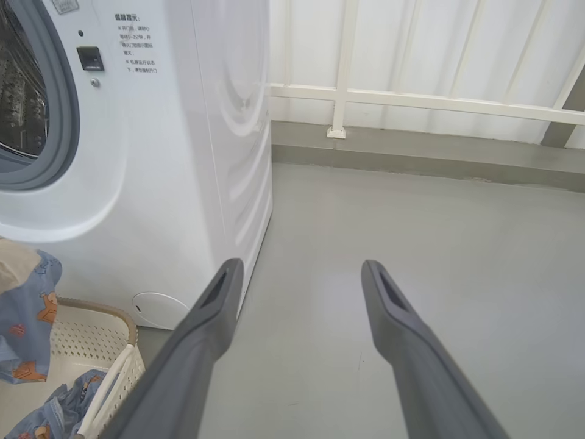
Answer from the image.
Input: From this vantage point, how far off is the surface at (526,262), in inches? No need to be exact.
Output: I'd say 26 in.
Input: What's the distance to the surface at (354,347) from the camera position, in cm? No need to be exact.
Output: About 50 cm from the camera.
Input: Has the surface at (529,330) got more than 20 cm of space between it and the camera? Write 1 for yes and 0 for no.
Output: 1
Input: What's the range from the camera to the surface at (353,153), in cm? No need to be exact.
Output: Roughly 97 cm from the viewpoint.
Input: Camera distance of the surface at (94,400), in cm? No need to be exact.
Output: Approximately 31 cm.
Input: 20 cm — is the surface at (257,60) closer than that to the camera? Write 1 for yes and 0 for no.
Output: 0
